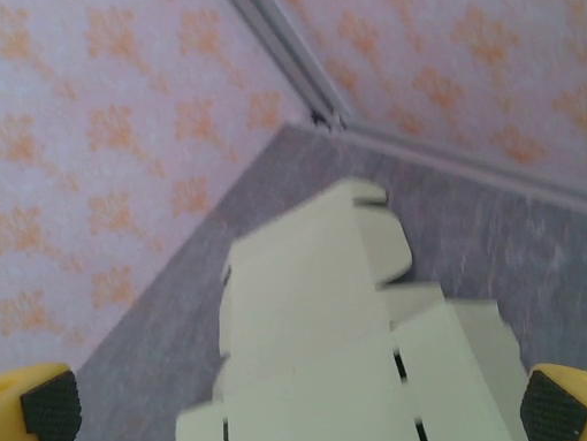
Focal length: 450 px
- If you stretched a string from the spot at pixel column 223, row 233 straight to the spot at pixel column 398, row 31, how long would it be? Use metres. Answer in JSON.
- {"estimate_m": 0.293}
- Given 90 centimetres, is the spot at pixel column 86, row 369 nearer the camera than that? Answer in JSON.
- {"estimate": true}
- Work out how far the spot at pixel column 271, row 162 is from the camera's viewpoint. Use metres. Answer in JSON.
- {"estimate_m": 0.569}
